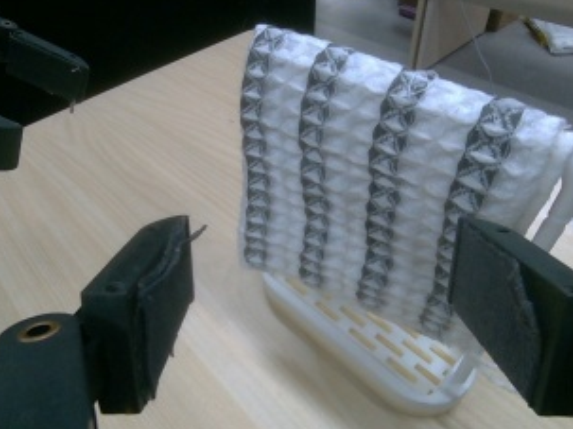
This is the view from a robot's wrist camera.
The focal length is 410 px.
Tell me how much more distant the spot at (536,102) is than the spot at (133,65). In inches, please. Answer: 14.0 in
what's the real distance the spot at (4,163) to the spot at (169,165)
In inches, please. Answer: 10.9 in
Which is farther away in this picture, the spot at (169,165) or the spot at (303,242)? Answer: the spot at (169,165)
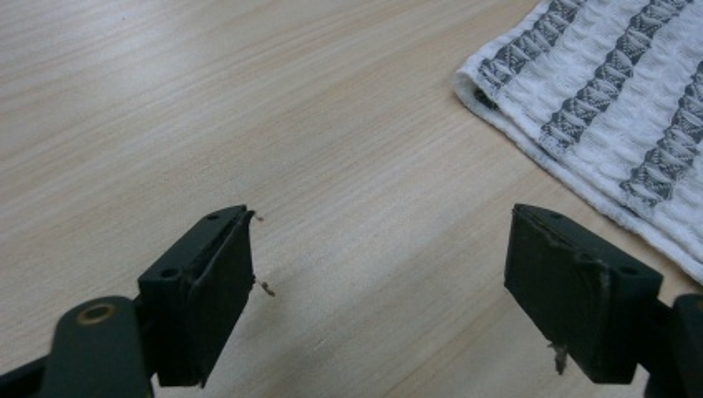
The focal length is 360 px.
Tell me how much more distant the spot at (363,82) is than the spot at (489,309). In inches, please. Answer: 1.7 in
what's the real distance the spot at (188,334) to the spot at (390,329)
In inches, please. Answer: 2.5 in
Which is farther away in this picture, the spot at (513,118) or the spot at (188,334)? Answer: the spot at (513,118)
